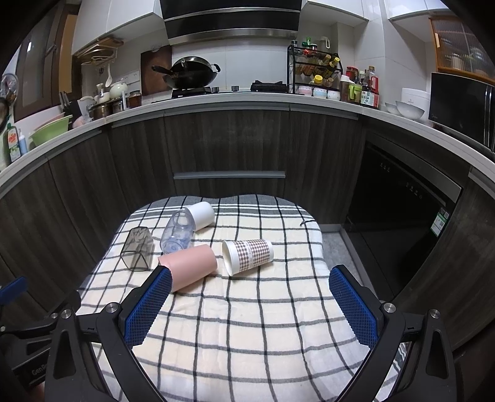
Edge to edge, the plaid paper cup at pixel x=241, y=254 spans 5.6 centimeters.
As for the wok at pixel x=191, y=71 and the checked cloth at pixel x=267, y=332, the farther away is the wok.
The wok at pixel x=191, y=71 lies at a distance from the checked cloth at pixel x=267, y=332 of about 110.0 centimeters.
